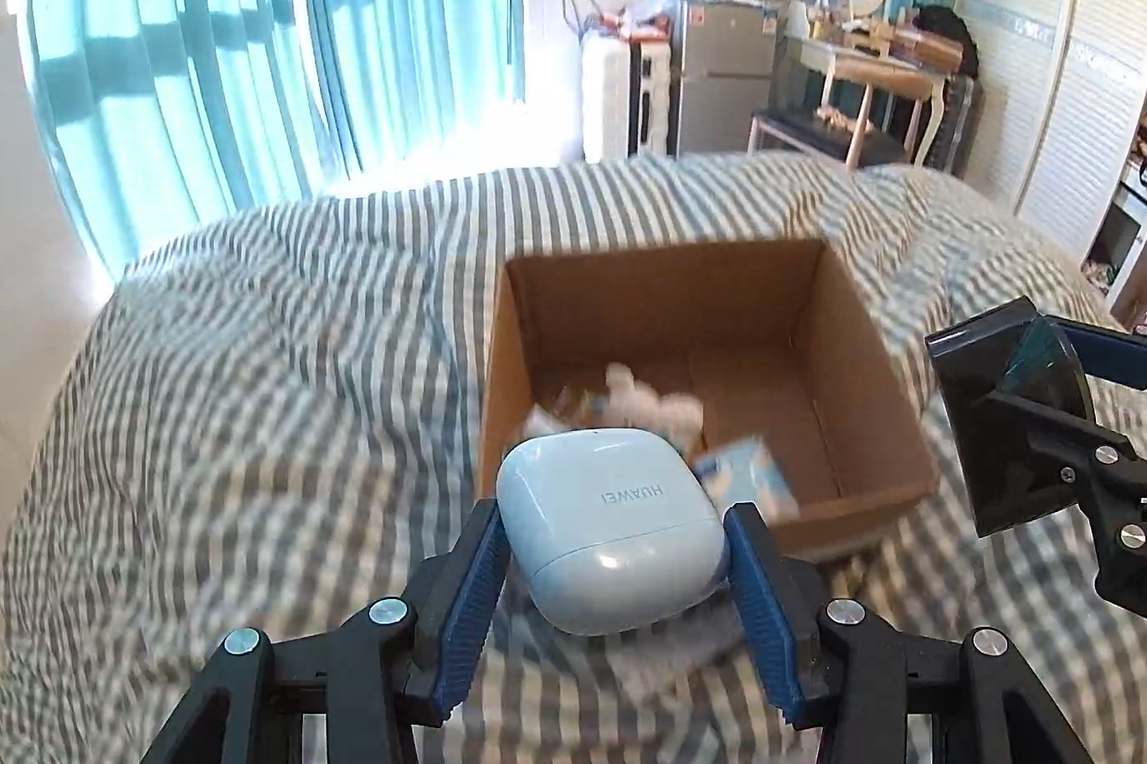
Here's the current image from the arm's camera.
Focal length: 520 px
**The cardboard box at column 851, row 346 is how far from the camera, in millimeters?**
300 millimeters.

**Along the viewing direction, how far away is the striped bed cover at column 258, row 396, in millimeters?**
303 millimeters.

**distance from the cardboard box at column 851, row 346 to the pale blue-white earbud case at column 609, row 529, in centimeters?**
25.7 centimeters.

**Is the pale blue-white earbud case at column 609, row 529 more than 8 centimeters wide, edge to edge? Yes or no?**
No.

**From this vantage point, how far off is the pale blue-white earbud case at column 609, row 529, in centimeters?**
9.8 centimeters.

